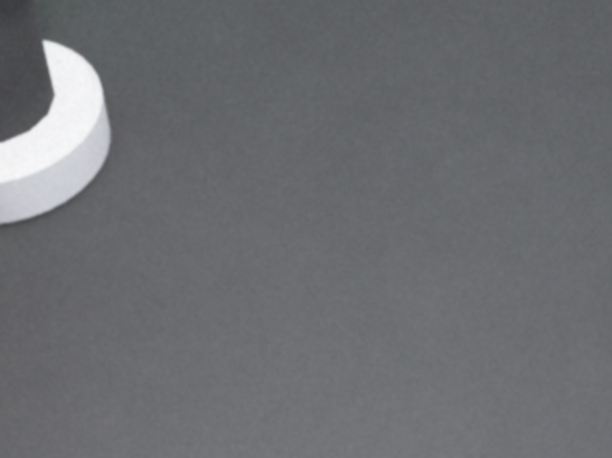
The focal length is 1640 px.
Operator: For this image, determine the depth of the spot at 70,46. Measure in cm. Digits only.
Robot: 89
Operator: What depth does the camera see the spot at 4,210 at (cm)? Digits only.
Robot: 79
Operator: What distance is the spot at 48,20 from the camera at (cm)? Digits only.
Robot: 90
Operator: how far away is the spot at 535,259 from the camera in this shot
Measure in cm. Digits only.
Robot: 76
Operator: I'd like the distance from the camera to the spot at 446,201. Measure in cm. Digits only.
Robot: 79
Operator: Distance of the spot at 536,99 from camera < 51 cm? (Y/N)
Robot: N
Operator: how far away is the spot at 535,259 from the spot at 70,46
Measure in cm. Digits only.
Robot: 29
